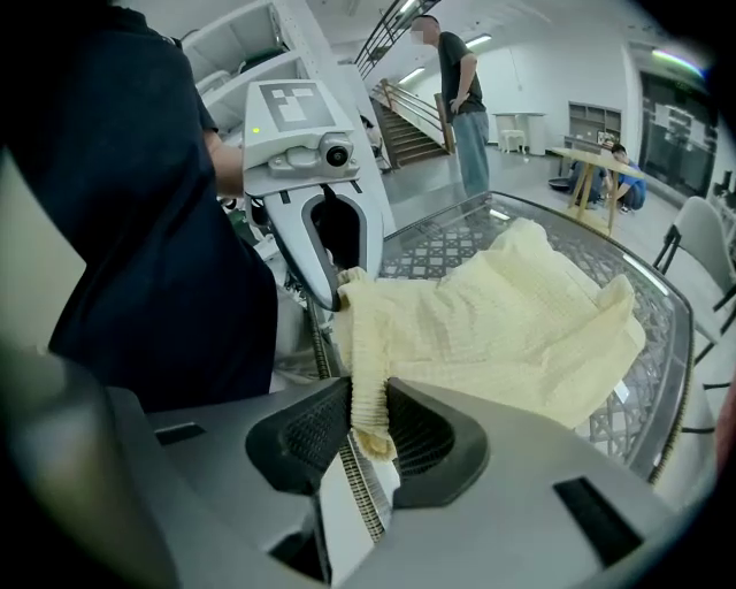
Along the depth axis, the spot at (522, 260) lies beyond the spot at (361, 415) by 112 mm.
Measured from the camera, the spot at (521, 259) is 201 mm away.
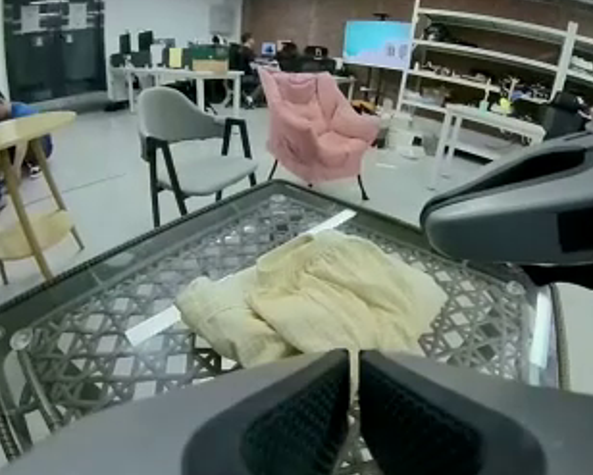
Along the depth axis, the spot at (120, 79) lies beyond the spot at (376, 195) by 2138 mm.
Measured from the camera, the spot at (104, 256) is 422 mm away.
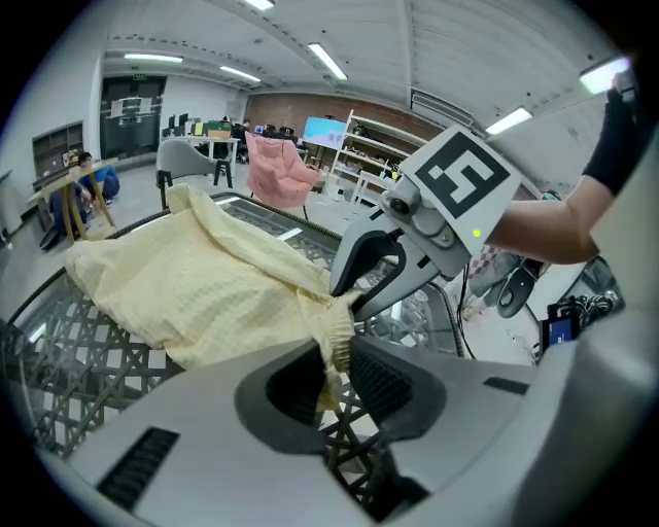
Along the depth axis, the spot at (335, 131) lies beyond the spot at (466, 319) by 1735 mm.
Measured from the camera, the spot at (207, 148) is 2226 mm away.
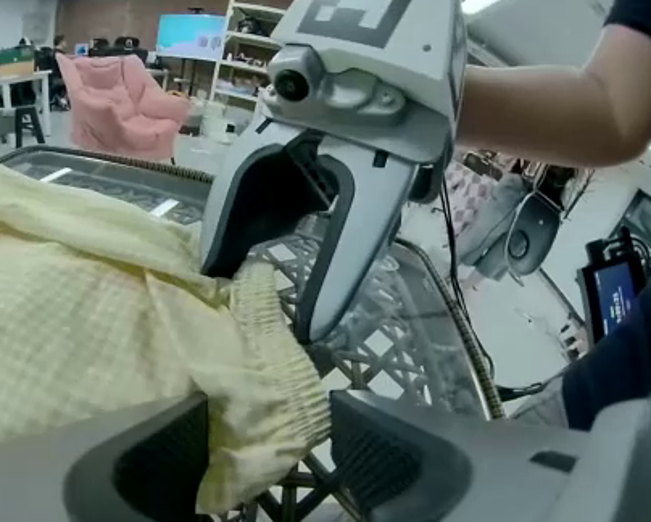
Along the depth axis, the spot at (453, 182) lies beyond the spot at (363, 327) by 1460 mm.
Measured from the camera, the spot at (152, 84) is 1174 mm away.
